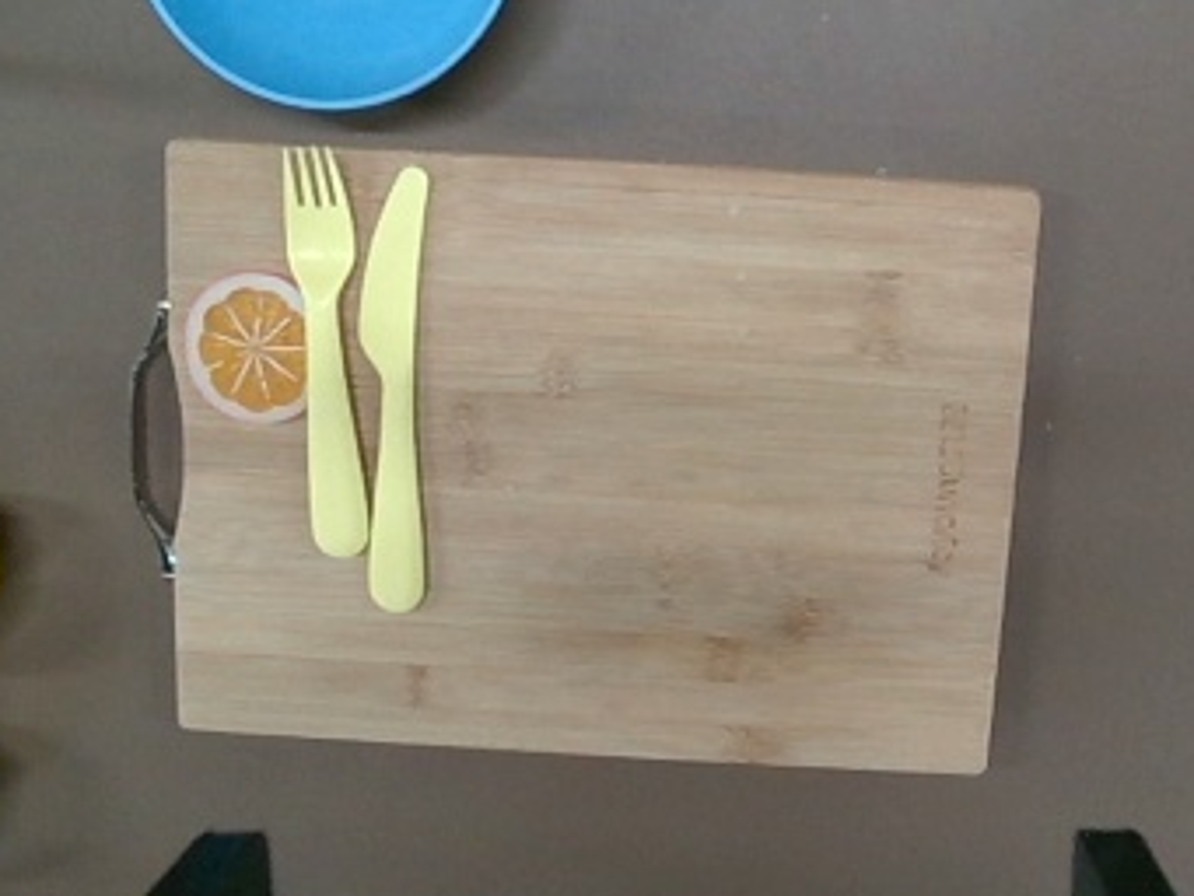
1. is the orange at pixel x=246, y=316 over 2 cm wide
Yep
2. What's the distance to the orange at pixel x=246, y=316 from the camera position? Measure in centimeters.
Approx. 51.2 cm
